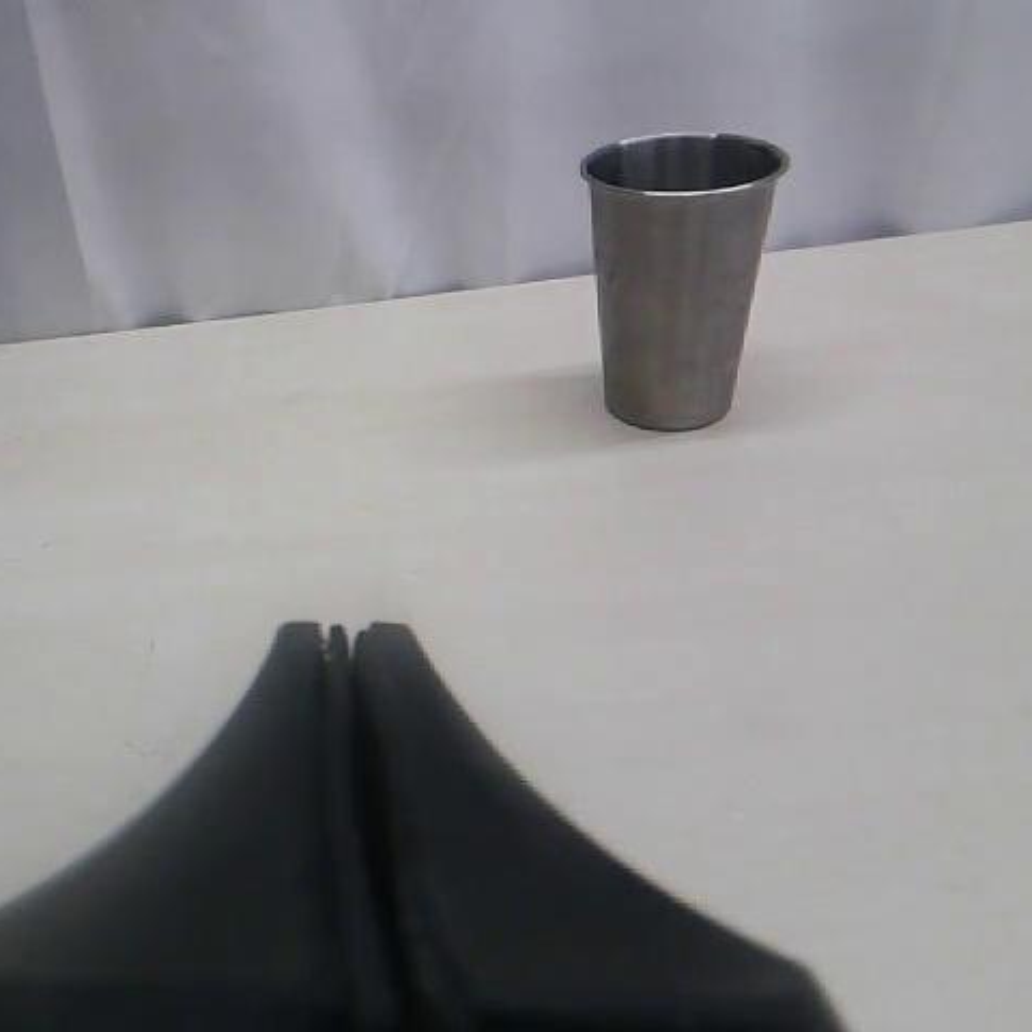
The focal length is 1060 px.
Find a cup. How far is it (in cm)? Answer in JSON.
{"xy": [678, 203], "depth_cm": 45.5}
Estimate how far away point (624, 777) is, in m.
0.344
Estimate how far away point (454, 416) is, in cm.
55.6
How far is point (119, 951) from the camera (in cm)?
5.6
